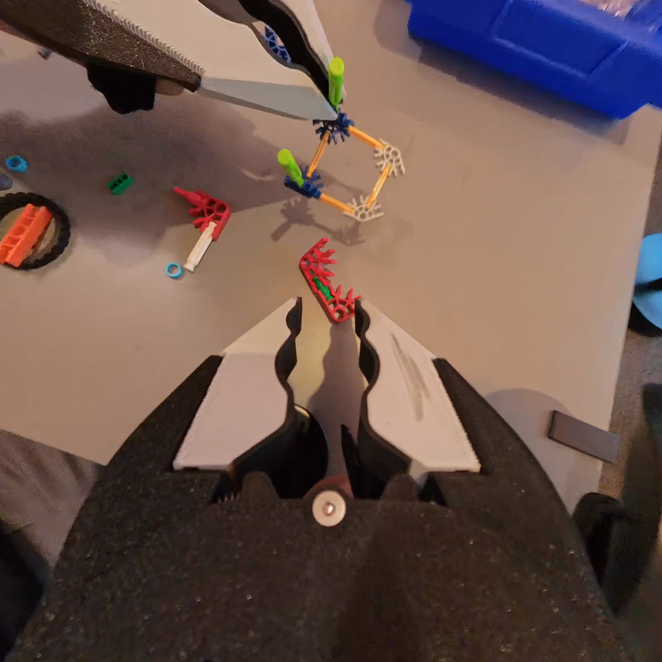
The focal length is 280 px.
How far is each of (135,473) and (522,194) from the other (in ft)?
0.88

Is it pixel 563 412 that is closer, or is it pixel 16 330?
pixel 16 330

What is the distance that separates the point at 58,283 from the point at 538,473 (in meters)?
0.24

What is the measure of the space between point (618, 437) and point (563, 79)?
252 millimetres

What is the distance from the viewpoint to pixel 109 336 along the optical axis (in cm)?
16.1

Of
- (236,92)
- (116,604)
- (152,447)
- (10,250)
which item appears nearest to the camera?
(116,604)

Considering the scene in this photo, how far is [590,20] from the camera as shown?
166 millimetres

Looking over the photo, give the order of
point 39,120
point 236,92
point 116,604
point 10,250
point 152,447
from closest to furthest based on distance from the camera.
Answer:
point 116,604 → point 152,447 → point 236,92 → point 10,250 → point 39,120

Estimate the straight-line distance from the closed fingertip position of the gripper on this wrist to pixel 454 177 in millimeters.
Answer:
140

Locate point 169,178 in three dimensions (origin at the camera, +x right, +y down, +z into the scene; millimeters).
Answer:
(-104, -98, 179)

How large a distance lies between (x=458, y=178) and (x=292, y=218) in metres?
0.12

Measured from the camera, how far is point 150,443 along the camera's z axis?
66mm

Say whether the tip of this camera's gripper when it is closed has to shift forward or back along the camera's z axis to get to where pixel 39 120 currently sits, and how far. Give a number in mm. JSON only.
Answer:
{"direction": "forward", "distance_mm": 22}

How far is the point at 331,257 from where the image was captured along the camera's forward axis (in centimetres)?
18.3

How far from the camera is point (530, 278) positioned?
7.69 inches

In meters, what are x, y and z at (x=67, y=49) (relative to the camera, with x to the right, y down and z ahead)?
(-0.081, -0.086, 0.085)

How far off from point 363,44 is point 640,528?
31.0 cm

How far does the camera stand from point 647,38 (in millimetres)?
168

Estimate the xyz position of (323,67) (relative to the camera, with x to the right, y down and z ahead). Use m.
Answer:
(-0.003, -0.113, 0.119)

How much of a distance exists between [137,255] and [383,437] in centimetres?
18.1

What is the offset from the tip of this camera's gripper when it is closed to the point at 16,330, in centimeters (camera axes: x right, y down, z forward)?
(-17.8, 1.5, 0.4)

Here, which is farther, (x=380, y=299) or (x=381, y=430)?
(x=380, y=299)

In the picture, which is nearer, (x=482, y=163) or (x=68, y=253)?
(x=68, y=253)

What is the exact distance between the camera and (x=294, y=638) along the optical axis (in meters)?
0.04

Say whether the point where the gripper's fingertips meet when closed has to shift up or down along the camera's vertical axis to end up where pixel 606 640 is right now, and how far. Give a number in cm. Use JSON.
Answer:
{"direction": "down", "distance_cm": 6.0}

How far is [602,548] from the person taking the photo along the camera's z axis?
114 mm

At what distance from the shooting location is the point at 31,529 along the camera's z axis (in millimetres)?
246
